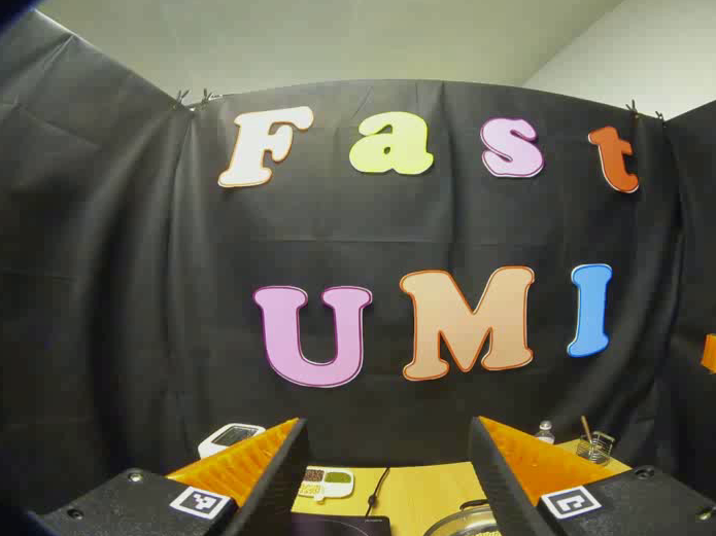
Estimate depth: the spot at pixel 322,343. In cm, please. 79.6cm
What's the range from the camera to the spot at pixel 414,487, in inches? 25.3in
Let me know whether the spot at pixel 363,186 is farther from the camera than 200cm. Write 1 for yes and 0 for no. 0
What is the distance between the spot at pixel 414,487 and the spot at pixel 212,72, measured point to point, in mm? 2366mm
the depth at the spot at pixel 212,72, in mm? 1507mm
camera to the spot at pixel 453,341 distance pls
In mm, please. 760mm
